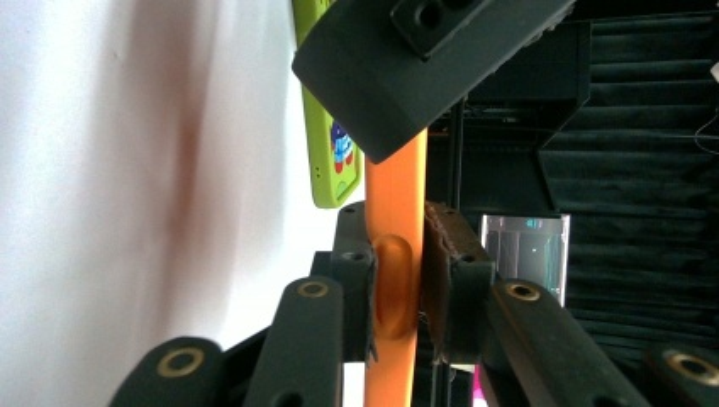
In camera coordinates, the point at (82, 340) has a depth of 4 in.
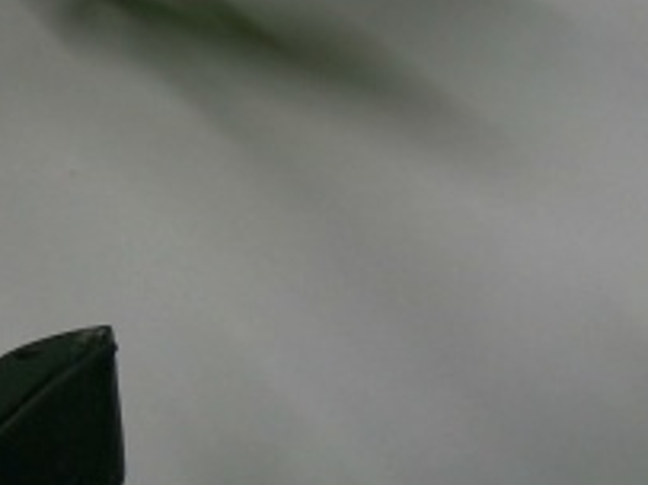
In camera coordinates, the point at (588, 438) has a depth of 5 in.
